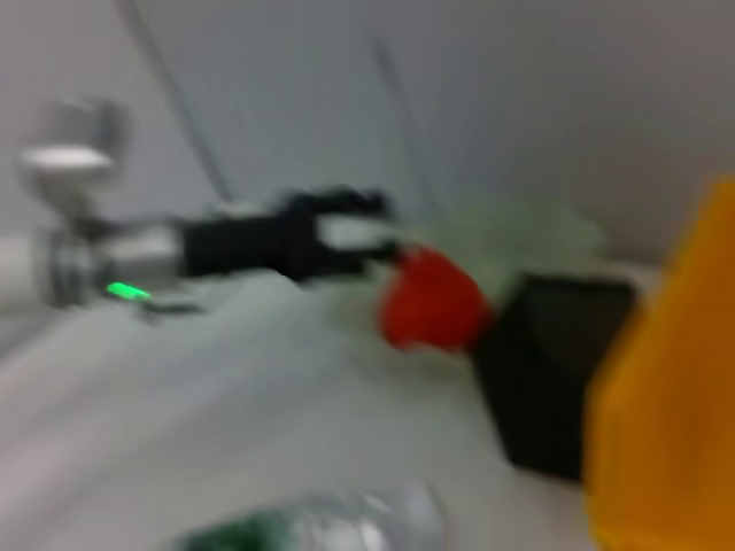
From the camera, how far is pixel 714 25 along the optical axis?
0.446 meters

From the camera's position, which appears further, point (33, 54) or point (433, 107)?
point (33, 54)

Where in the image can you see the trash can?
(666, 380)

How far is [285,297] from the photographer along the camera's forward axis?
760 millimetres

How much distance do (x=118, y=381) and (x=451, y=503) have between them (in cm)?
43.3

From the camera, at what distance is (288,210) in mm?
512

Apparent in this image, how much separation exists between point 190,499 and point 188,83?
56.6 cm

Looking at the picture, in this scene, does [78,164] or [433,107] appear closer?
[78,164]

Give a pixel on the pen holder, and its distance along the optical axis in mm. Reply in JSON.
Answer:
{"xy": [551, 367], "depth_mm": 364}

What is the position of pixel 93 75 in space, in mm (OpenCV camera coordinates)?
(-338, -243, 843)

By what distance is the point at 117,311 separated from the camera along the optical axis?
0.893 m

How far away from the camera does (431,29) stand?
59.6 cm

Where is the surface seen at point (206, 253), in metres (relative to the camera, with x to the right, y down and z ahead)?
(-0.120, -0.017, 0.496)

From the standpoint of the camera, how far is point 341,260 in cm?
51.3

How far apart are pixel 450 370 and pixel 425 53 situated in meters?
0.279

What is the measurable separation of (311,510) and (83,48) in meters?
0.629

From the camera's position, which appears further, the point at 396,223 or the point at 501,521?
the point at 396,223

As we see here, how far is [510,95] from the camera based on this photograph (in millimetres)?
583

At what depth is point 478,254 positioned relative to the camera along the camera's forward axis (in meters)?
0.640
